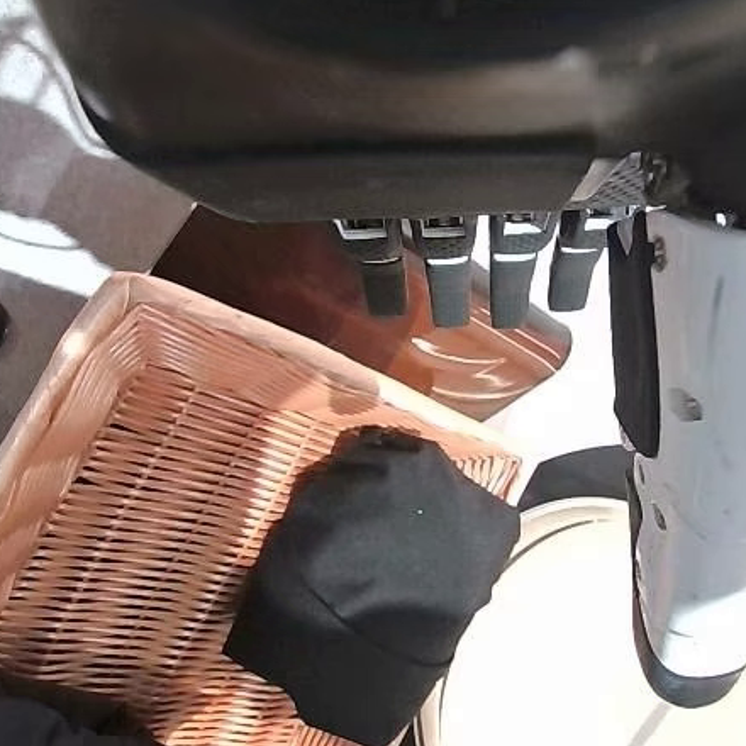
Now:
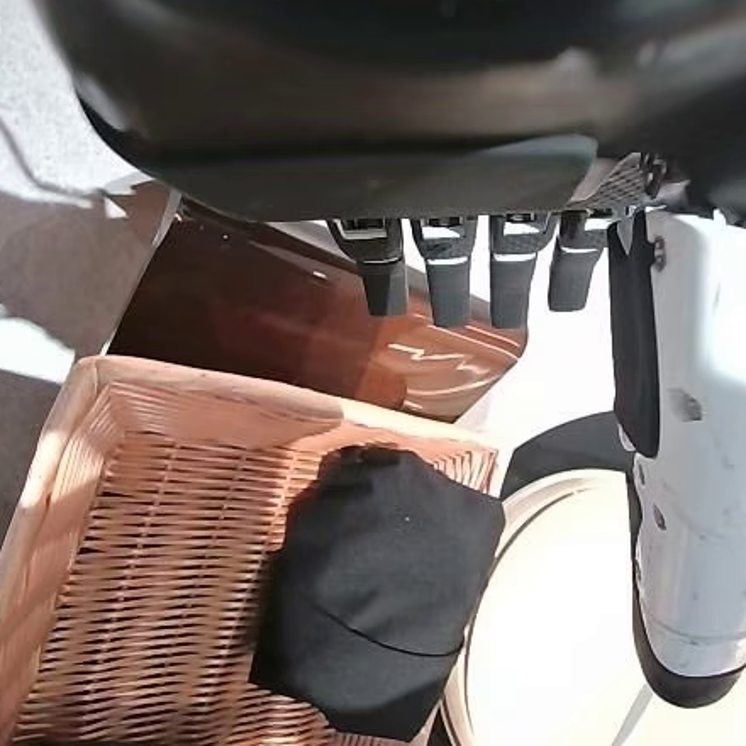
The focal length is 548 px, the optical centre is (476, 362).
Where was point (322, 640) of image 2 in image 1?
[307, 622]
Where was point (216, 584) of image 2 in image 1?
[207, 542]
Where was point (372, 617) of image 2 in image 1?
[362, 609]
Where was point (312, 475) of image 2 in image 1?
[327, 449]
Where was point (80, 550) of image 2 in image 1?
[76, 479]
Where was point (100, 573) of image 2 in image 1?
[92, 508]
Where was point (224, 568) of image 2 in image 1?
[219, 528]
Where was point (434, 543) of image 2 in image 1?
[442, 543]
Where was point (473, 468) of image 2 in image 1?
[494, 474]
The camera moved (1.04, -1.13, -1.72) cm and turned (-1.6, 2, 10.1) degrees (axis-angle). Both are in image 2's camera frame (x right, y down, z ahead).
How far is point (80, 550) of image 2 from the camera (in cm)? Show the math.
Same point in image 1: (76, 479)
Lens distortion: small
With the camera's turn undone = (76, 479) rotated by (1.6, -2, -10.1) degrees = (75, 537)
Parallax in y = 537 - 550 = -13 px
Pixels from centre = 537 - 362 = 175 px
Depth = (focal length · move down - pixels from centre · move ahead) / parallax = (548 · (-1.13) - 175 · (-1.72)) / (-13) = (-619.24 - (-301)) / (-13) = -318.24 / (-13) = 24.5 cm
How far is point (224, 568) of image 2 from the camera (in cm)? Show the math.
Same point in image 1: (219, 528)
Lens distortion: small
With the camera's turn undone = (219, 528) rotated by (1.6, -2, -10.1) degrees = (230, 558)
Parallax in y = 558 - 568 = -10 px
Pixels from centre = 558 - 362 = 196 px
Depth = (focal length · move down - pixels from centre · move ahead) / parallax = (548 · (-1.13) - 196 · (-1.72)) / (-10) = (-619.24 - (-337.12)) / (-10) = -282.12 / (-10) = 28.2 cm
